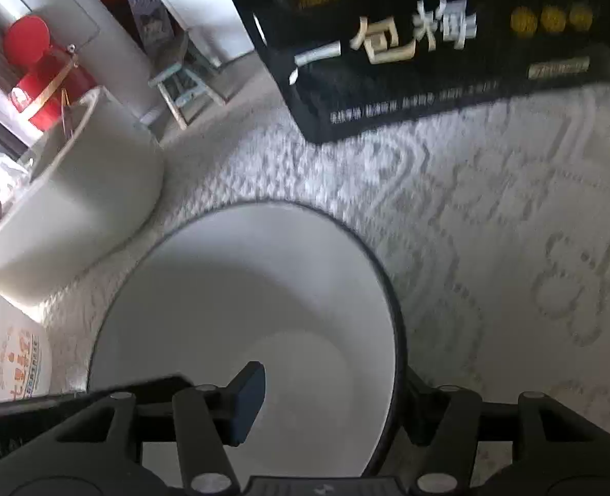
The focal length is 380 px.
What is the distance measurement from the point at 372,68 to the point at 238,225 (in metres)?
0.13

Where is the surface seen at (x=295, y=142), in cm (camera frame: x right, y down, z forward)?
(-0.7, -7.8, 27.5)

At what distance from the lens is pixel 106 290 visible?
0.952 feet

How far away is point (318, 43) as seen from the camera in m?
0.20

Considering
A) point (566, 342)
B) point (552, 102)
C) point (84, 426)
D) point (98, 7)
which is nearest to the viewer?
point (84, 426)

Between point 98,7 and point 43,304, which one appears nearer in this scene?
point 43,304

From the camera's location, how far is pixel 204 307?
0.16 meters

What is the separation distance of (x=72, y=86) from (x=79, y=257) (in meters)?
0.99

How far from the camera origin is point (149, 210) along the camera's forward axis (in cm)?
30.2

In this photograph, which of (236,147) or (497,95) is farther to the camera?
(236,147)

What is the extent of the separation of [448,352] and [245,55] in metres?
1.45

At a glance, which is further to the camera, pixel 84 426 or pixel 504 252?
pixel 504 252

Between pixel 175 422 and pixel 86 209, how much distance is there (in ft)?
0.79

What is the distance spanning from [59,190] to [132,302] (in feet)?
0.51

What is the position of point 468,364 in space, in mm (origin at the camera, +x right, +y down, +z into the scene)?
(71, 50, 150)

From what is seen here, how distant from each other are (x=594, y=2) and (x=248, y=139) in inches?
10.85

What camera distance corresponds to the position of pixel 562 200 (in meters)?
0.16

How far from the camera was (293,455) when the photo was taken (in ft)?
0.44

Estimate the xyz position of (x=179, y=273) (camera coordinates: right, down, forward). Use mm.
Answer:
(-53, 10, 156)

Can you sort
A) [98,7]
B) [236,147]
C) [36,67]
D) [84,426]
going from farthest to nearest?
[98,7] > [36,67] > [236,147] > [84,426]

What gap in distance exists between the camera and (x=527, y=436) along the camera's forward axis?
0.202 ft

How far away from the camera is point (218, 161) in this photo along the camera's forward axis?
30.7cm

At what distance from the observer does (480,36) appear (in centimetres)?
18.2
